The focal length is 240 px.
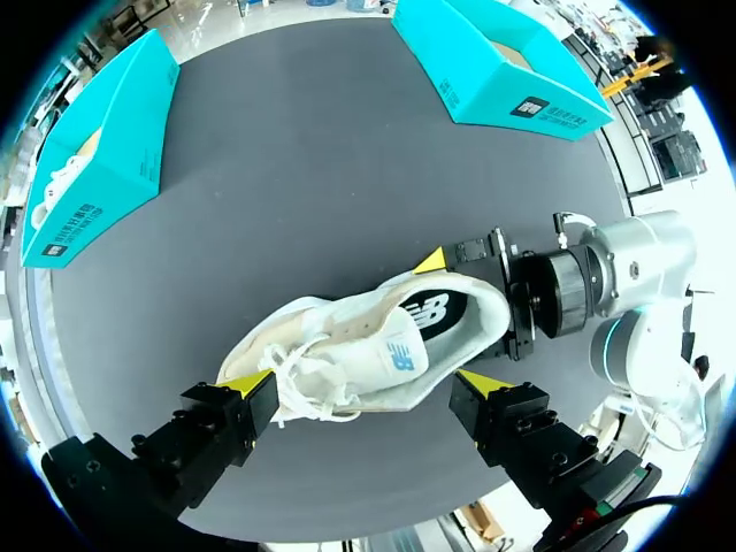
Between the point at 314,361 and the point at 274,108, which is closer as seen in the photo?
the point at 314,361

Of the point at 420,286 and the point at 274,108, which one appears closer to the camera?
the point at 420,286

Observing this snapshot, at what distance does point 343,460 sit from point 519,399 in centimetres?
29.6

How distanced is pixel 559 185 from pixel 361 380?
1.484 ft

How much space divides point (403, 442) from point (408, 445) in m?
0.012

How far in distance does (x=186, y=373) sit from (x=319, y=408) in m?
0.207

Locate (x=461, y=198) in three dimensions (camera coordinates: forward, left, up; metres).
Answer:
(0.279, -0.121, 0.106)

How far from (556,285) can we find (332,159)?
258 mm

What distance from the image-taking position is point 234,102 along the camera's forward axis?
23.7 cm

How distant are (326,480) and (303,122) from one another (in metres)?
0.484

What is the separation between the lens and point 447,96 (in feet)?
0.848

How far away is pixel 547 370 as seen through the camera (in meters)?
0.307

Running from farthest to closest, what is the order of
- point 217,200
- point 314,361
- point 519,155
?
point 519,155, point 217,200, point 314,361

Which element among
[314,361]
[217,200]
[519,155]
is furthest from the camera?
[519,155]

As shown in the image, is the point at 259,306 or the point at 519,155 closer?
the point at 259,306

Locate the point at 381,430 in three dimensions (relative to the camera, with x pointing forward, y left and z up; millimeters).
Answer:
(267, -19, -189)

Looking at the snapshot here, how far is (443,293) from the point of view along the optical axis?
0.227m

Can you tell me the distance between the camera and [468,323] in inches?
8.74

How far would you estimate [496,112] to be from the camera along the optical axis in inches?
9.71

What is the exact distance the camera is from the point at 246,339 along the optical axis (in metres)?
0.211

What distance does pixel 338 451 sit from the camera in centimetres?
26.0

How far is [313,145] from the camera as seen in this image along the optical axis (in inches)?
10.01

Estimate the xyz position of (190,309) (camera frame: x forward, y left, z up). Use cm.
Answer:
(23.6, 21.2, -3.4)
